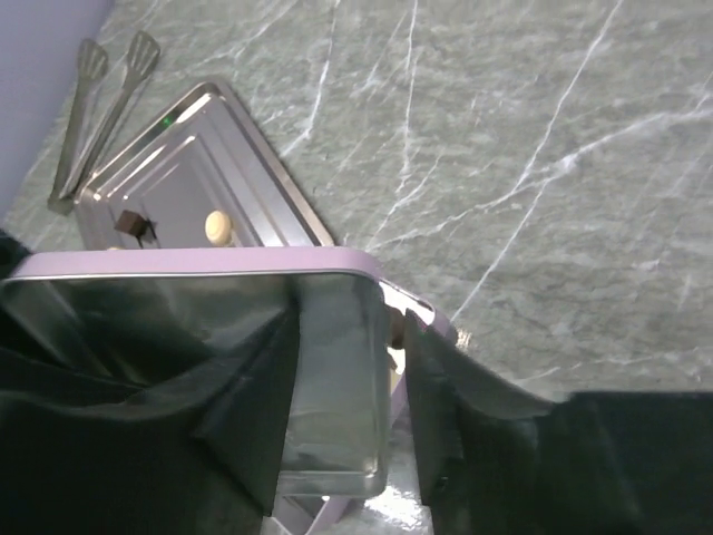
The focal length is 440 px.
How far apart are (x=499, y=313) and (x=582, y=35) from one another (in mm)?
269

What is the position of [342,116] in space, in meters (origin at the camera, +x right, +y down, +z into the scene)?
(-0.024, -0.158, 0.464)

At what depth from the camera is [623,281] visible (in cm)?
32.0

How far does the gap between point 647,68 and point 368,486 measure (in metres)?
0.391

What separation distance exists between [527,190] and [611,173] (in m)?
0.064

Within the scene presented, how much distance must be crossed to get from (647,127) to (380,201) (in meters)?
0.229

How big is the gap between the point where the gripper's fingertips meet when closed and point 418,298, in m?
0.227

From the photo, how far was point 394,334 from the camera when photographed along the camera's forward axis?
0.349 meters

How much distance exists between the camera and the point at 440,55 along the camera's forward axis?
444mm

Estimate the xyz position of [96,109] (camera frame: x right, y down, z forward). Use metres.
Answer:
(-0.397, -0.229, 0.639)

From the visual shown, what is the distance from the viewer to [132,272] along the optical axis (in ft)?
0.405

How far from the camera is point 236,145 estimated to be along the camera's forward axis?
0.506m

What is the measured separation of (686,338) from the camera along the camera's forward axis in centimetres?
29.5

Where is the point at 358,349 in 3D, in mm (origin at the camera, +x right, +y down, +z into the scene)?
(-2, 29, 153)

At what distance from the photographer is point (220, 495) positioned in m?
0.071

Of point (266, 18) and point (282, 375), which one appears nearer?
point (282, 375)

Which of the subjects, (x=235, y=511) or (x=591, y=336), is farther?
(x=591, y=336)

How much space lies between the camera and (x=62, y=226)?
22.79 inches

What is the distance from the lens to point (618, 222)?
0.334 metres

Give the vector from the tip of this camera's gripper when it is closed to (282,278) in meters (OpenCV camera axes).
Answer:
(-0.018, -0.015, -0.026)

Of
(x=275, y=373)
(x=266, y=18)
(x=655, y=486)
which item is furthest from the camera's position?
(x=266, y=18)

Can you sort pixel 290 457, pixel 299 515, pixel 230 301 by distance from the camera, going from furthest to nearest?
1. pixel 299 515
2. pixel 290 457
3. pixel 230 301

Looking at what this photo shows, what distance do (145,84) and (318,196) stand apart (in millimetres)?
365

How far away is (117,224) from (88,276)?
17.73 inches

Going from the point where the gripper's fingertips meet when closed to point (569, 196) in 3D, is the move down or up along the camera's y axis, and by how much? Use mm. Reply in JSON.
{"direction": "up", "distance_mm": 74}

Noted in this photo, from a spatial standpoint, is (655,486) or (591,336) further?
(591,336)

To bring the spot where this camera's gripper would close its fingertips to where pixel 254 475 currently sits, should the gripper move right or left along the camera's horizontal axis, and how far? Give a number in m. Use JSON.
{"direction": "left", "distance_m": 0.017}
